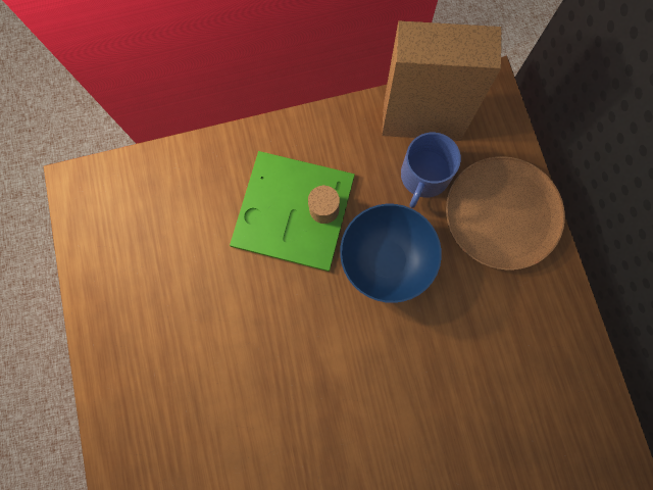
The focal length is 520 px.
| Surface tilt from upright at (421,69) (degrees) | 0 |
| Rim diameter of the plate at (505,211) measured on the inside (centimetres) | 19.4 |
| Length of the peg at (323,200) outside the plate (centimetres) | 5.1 |
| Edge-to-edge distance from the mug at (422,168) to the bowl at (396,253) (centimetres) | 1.2 |
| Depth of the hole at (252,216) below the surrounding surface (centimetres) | 0.6 |
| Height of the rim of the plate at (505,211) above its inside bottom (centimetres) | 1.1 |
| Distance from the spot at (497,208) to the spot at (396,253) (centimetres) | 19.2 |
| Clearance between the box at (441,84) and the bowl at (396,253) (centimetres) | 14.5 |
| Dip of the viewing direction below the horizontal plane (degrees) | 77 |
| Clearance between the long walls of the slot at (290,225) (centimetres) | 1.3 |
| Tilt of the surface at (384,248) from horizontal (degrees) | 0 |
